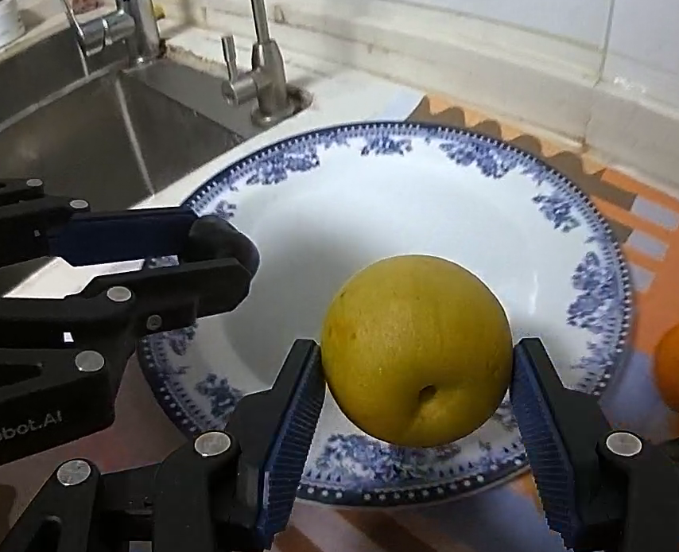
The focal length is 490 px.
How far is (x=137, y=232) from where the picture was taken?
167 mm

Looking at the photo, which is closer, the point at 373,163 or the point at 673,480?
the point at 673,480

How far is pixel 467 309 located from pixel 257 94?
0.937 ft

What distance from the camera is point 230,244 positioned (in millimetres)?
169

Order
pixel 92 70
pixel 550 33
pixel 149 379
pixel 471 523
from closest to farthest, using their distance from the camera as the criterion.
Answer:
pixel 471 523
pixel 149 379
pixel 550 33
pixel 92 70

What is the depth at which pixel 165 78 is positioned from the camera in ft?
1.518

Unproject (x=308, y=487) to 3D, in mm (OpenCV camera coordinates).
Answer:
(-12, 66, 144)

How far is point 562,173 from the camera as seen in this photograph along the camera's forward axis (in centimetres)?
23.0

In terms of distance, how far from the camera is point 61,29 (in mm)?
723

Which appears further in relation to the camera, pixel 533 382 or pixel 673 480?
pixel 533 382

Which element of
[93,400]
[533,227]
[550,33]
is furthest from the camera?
[550,33]

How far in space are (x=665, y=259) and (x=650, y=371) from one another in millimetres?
68

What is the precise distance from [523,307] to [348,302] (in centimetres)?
10.2

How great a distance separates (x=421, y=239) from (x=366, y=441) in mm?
105

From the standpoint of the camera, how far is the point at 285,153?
27.4 centimetres

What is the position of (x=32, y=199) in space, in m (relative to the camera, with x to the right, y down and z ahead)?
(-0.119, -0.025, 0.160)

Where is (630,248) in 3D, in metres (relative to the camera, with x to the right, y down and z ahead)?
(0.139, -0.011, 0.207)

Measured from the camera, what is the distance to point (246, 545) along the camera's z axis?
7.1cm

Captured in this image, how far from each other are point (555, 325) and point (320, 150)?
6.47 inches

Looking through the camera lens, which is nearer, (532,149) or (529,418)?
(529,418)

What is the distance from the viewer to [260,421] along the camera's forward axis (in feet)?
0.292

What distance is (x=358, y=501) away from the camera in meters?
0.138
